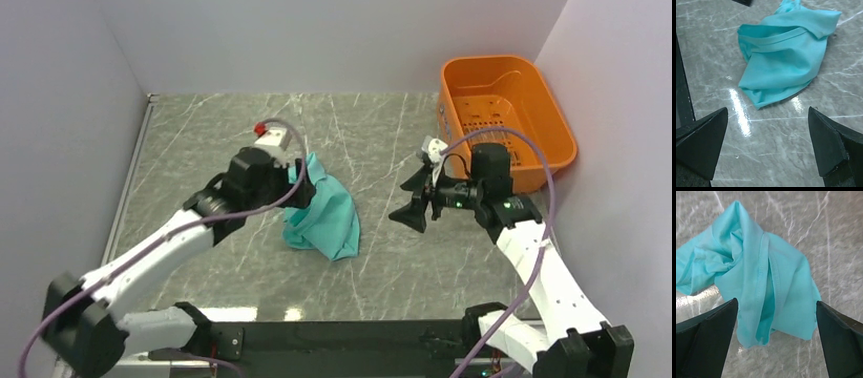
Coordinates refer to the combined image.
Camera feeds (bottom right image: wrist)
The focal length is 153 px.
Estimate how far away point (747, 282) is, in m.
0.218
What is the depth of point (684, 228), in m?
0.289
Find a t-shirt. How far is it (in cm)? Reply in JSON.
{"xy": [756, 269], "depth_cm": 22.4}
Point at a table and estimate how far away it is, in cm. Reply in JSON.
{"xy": [853, 269], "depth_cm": 40.0}
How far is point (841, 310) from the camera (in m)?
0.376
